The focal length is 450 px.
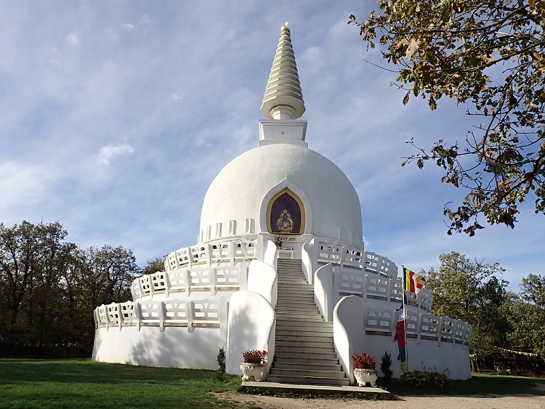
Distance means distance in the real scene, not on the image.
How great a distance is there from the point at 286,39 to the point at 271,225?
17694 millimetres

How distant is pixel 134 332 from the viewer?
16.2 metres

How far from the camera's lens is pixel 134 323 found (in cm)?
1638

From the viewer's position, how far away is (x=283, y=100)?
1187 inches

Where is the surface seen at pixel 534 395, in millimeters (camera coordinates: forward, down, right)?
(13055, 5505, 7547)

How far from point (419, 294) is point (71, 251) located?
21963 millimetres

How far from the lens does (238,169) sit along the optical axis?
2520 cm

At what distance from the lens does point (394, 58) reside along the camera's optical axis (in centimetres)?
745

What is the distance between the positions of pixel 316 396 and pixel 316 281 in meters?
5.35

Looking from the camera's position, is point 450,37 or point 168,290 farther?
point 168,290

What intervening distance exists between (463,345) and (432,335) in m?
2.78

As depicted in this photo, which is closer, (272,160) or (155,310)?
(155,310)

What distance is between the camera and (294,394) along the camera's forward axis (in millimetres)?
10266

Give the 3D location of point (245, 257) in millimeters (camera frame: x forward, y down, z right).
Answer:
(19172, 2234, -1139)

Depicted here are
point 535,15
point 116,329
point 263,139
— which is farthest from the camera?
point 263,139

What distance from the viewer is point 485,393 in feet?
41.8

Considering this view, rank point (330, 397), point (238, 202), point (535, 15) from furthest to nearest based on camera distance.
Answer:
point (238, 202) > point (330, 397) > point (535, 15)

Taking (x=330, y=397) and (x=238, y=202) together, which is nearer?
(x=330, y=397)

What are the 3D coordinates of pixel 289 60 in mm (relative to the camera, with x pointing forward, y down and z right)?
(32281, -10265, 1189)

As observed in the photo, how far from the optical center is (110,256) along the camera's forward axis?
33312mm

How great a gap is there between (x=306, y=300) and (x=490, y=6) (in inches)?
428

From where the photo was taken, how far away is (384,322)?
1499 cm

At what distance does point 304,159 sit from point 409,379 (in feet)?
47.6
